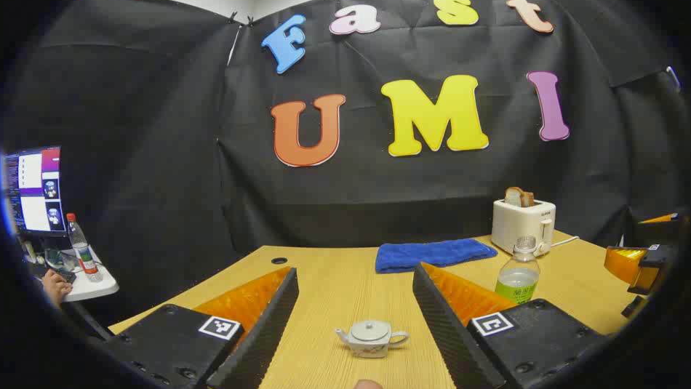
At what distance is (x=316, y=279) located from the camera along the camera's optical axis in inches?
22.01

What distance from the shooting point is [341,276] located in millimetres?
566

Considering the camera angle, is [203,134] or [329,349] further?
[203,134]

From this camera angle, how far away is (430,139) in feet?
2.246

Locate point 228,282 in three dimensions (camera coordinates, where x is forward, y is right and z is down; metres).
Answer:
(0.528, -0.311, 0.274)

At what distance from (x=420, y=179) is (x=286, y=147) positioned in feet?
1.632

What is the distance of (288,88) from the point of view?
2.754 feet

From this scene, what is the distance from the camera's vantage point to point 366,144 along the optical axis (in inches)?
29.41

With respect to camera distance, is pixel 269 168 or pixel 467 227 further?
pixel 269 168

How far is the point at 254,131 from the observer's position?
861mm

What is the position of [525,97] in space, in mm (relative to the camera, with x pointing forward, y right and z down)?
(552, 622, -364)

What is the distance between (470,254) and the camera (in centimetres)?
53.9

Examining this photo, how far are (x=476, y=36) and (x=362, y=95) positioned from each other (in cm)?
55.4

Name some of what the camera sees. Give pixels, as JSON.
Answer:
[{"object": "small white teapot", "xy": [370, 338]}]

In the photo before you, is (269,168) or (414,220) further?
(269,168)

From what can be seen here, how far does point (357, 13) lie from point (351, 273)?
3.754 feet

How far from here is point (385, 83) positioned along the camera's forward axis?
2.341ft

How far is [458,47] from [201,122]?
42.86 inches
